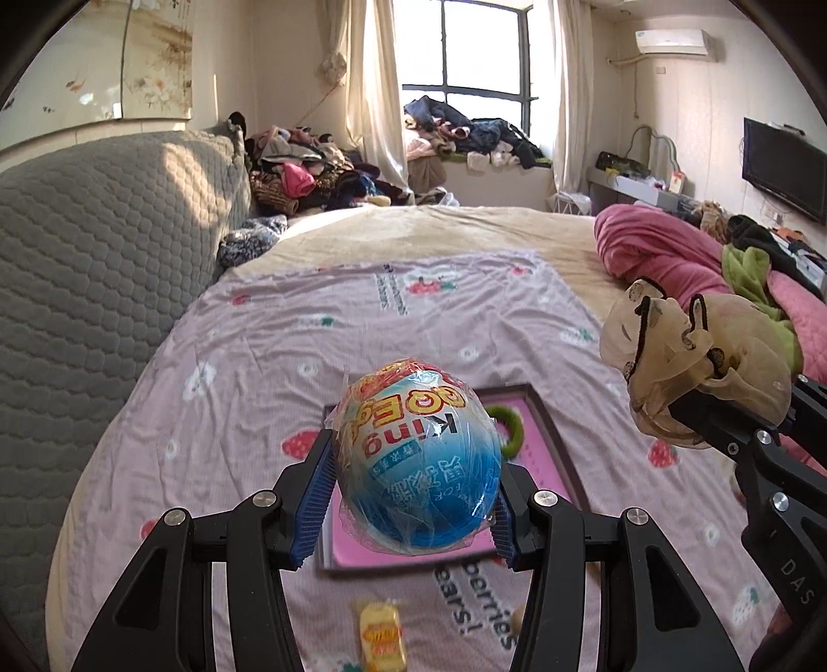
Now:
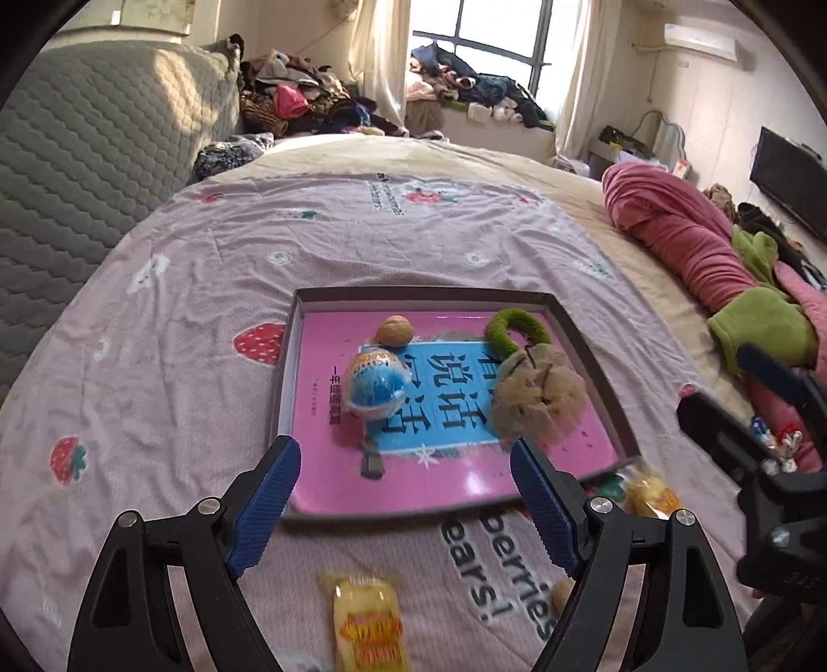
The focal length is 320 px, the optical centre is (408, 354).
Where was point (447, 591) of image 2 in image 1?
[437, 613]
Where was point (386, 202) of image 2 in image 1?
[392, 299]
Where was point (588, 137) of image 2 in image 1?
[585, 167]
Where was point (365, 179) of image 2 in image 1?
[373, 272]
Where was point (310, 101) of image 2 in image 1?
[316, 177]
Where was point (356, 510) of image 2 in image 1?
[376, 562]
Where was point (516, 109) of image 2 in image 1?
[512, 152]
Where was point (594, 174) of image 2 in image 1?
[594, 206]
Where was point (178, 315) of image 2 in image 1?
[233, 423]
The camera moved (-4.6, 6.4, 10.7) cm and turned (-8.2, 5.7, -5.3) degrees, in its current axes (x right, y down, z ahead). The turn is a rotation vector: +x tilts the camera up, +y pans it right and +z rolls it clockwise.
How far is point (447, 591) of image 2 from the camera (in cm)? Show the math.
Same point in image 1: (437, 613)
Lens distortion: too large to triangulate
Depth by eye: about 17.0 cm
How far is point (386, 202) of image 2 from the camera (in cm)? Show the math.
Same point in image 1: (392, 299)
Lens distortion: too large to triangulate
Depth by eye: about 55.6 cm
